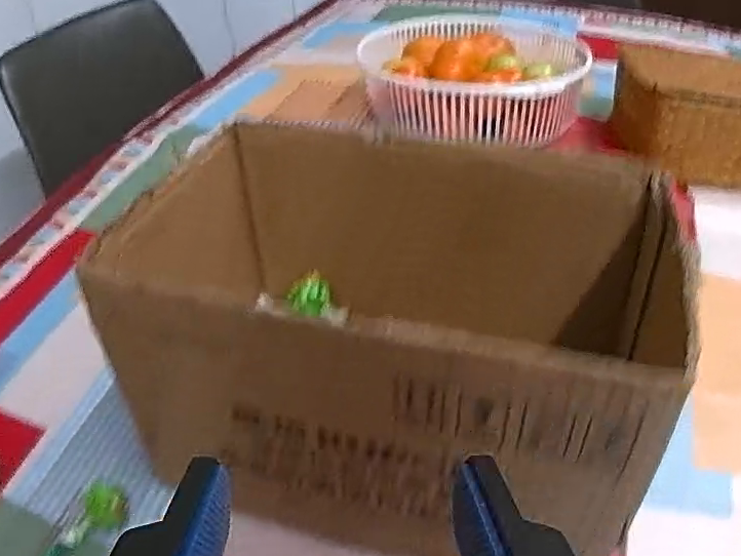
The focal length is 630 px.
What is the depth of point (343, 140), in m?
0.317
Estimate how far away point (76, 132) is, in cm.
88.2
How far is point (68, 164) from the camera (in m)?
0.873
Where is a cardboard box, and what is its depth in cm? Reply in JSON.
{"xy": [516, 292], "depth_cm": 33.5}
